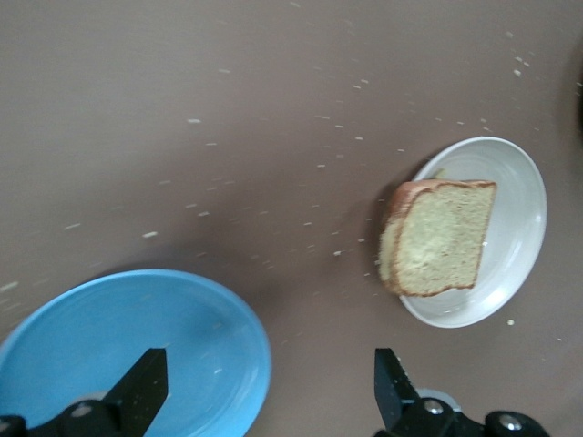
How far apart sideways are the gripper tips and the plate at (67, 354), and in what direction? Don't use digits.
sixteen centimetres to the left
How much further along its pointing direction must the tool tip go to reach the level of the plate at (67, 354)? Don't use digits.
nine centimetres
